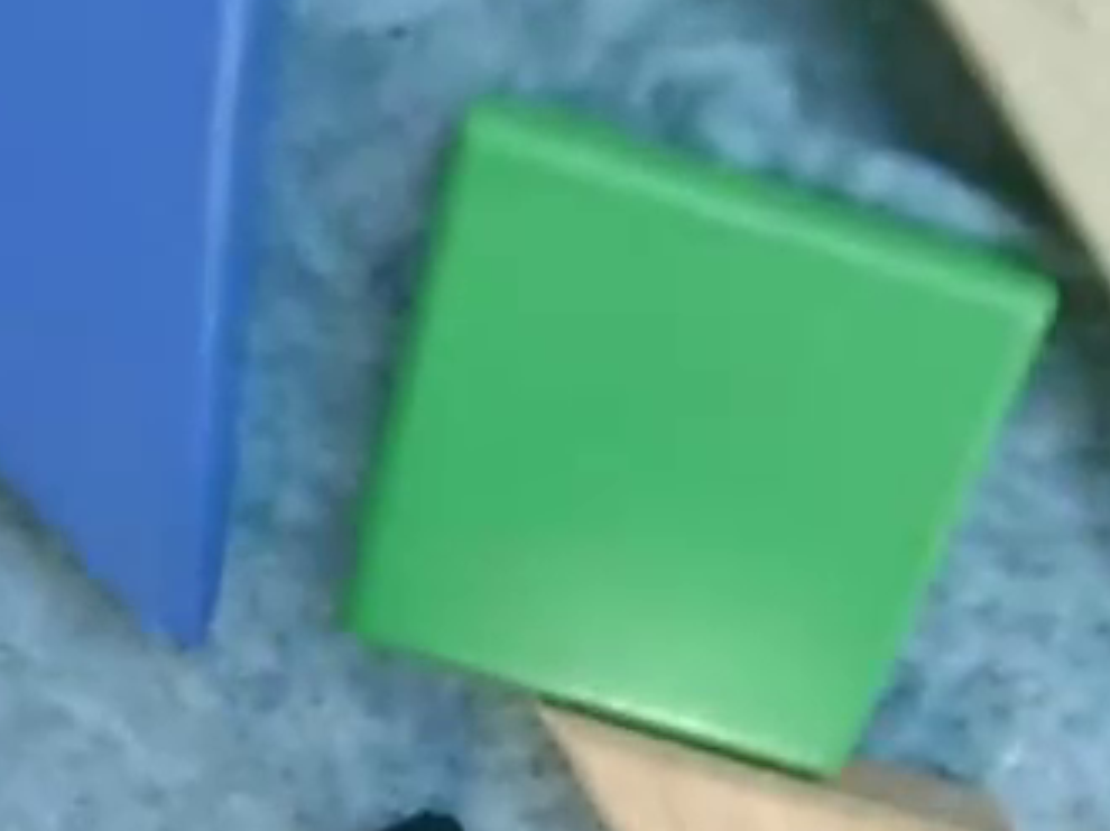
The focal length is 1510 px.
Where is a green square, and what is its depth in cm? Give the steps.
Location: (701, 402)
Edge pixels: (407, 358), (948, 532)
Size in pixels = √((948 − 407)² + (532 − 358)²) = 568 px
Real size ≈ 3.4 cm
Depth = focal length × real size ÷ size in pixels = 1510 × 3.4 ÷ 568 = 9.0 cm
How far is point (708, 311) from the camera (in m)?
0.086
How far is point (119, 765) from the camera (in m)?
0.114
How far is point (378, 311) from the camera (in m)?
0.097
